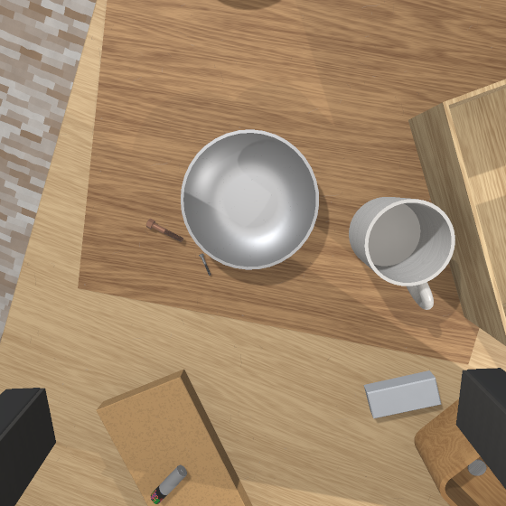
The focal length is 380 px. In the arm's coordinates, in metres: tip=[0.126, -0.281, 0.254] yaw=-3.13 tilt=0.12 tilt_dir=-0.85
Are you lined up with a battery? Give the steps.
Battery: pixel (168, 484)
Going straight down, the gripper lands at: (273, 236)
Gap right in the picture ≈ -0.126 m
Gap up in the picture ≈ -0.276 m
Picture right, in the arm's axes = (cos(yaw), sin(yaw)) = (cos(-3.13), sin(-3.13)) = (-1.000, -0.012)
Picture up, in the arm's axes = (-sin(yaw), cos(yaw)) = (0.012, -1.000)
Move = gap right × picture right + gap up × picture up = -0.126 × (-1.000, -0.012) + (-0.276) × (0.012, -1.000) = (0.123, 0.278) m
New position = tip + move = (0.126, -0.281) + (0.123, 0.278) = (0.249, -0.003) m
Distance to move = √(0.123² + 0.278²) = 0.304 m
Lined up (within 0.02 m)? 0.304 ≥ 0.02, so no
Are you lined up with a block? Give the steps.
Block: pixel (402, 394)
Going straight down, the gripper lands at: (273, 236)
Gap right in the picture ≈ 0.134 m
Gap up in the picture ≈ -0.174 m
Picture right, in the arm's axes = (cos(yaw), sin(yaw)) = (cos(-3.13), sin(-3.13)) = (-1.000, -0.012)
Picture up, in the arm's axes = (-sin(yaw), cos(yaw)) = (0.012, -1.000)
Move = gap right × picture right + gap up × picture up = 0.134 × (-1.000, -0.012) + (-0.174) × (0.012, -1.000) = (-0.136, 0.172) m
New position = tip + move = (0.126, -0.281) + (-0.136, 0.172) = (-0.010, -0.109) m
Distance to move = √((-0.136)² + 0.172²) = 0.219 m
Lined up (within 0.02 m)? 0.219 ≥ 0.02, so no
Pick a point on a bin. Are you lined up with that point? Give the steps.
Bin: pixel (451, 458)
Going straight down, the gripper lands at: (273, 236)
Gap right in the picture ≈ 0.170 m
Gap up in the picture ≈ -0.219 m
Picture right, in the arm's axes = (cos(yaw), sin(yaw)) = (cos(-3.13), sin(-3.13)) = (-1.000, -0.012)
Picture up, in the arm's axes = (-sin(yaw), cos(yaw)) = (0.012, -1.000)
Move = gap right × picture right + gap up × picture up = 0.170 × (-1.000, -0.012) + (-0.219) × (0.012, -1.000) = (-0.173, 0.217) m
New position = tip + move = (0.126, -0.281) + (-0.173, 0.217) = (-0.047, -0.064) m
Distance to move = √((-0.173)² + 0.217²) = 0.278 m
Lined up (within 0.02 m)? 0.278 ≥ 0.02, so no
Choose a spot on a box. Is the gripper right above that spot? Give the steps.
Box: pixel (170, 440)
Going straight down, the gripper lands at: (273, 236)
Gap right in the picture ≈ -0.125 m
Gap up in the picture ≈ -0.230 m
Picture right, in the arm's axes = (cos(yaw), sin(yaw)) = (cos(-3.13), sin(-3.13)) = (-1.000, -0.012)
Picture up, in the arm's axes = (-sin(yaw), cos(yaw)) = (0.012, -1.000)
Move = gap right × picture right + gap up × picture up = -0.125 × (-1.000, -0.012) + (-0.230) × (0.012, -1.000) = (0.122, 0.232) m
New position = tip + move = (0.126, -0.281) + (0.122, 0.232) = (0.248, -0.049) m
Distance to move = √(0.122² + 0.232²) = 0.262 m
Lined up (within 0.02 m)? 0.262 ≥ 0.02, so no
